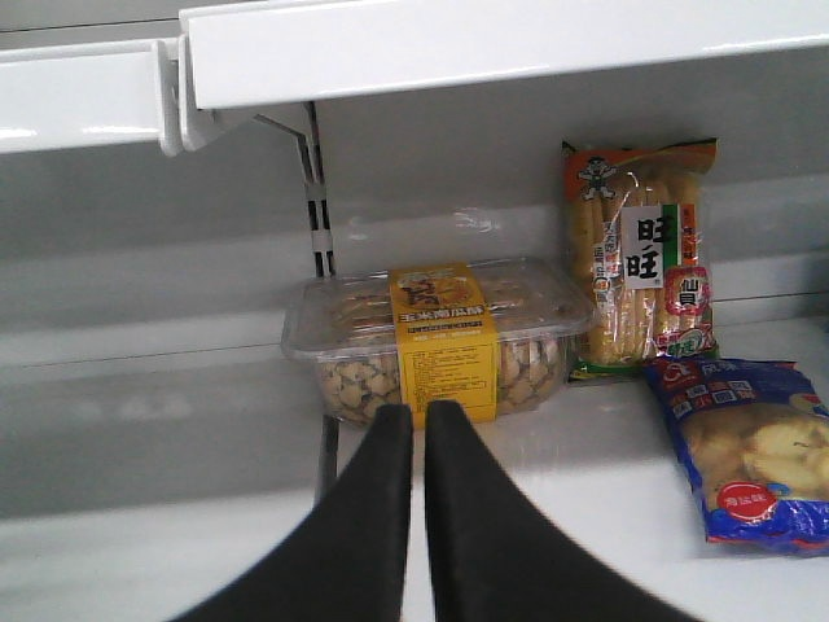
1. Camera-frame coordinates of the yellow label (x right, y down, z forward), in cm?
(2.2, 2.4, 47.3)
